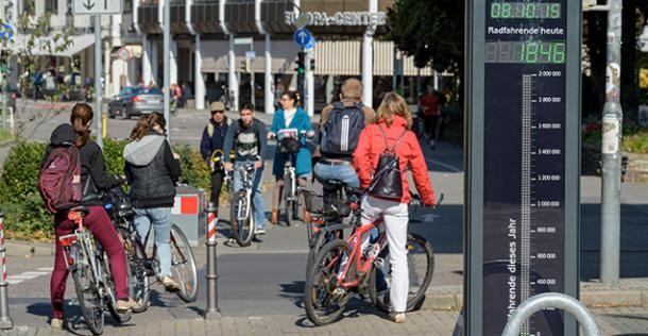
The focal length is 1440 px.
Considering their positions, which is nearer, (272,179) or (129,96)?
(272,179)

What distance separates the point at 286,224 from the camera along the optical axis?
61.8ft

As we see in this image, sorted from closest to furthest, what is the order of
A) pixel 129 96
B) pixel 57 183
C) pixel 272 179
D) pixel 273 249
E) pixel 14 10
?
pixel 57 183 < pixel 273 249 < pixel 272 179 < pixel 14 10 < pixel 129 96

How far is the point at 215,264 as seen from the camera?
37.3ft

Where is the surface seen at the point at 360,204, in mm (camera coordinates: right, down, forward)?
(289, 289, 11391)

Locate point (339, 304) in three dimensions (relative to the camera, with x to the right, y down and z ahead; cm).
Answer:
(12, 106, 1116)

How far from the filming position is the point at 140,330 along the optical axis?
11.1m

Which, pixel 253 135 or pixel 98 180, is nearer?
pixel 98 180

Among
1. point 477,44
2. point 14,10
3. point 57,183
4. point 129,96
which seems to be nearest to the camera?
point 477,44

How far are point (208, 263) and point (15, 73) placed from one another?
101ft

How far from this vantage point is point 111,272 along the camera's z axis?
11.2 metres

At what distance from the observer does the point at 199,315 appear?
1187cm

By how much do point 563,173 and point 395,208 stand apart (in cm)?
269

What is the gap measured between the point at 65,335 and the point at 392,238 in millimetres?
2598

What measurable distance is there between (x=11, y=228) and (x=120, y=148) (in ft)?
5.68

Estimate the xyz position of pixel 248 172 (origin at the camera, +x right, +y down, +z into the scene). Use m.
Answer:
(-0.89, 0.06, 16.94)

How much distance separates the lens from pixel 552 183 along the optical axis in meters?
8.47

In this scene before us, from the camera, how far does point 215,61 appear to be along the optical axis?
75875 mm

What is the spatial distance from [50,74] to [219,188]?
129ft

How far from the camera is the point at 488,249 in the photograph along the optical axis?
28.0ft

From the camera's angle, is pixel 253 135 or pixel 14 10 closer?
pixel 253 135

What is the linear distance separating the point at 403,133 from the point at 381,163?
0.33 metres

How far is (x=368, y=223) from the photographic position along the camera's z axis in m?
11.2
